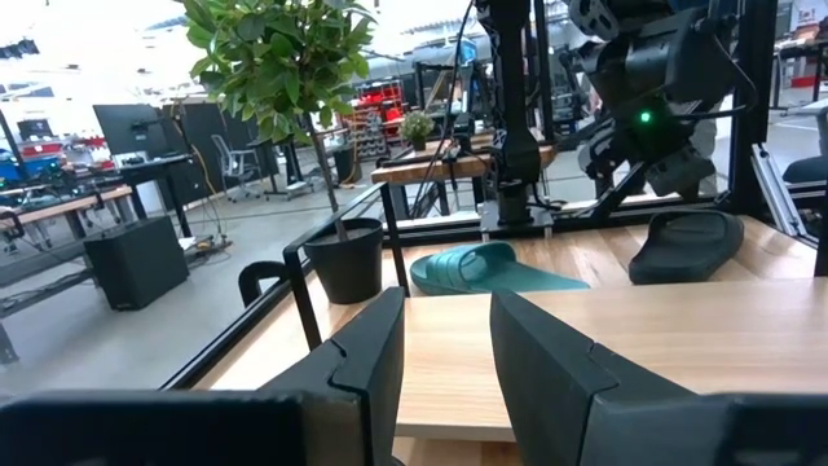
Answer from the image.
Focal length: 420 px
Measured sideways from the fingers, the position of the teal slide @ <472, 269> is 60 mm right.
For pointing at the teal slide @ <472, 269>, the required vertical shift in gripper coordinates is down.
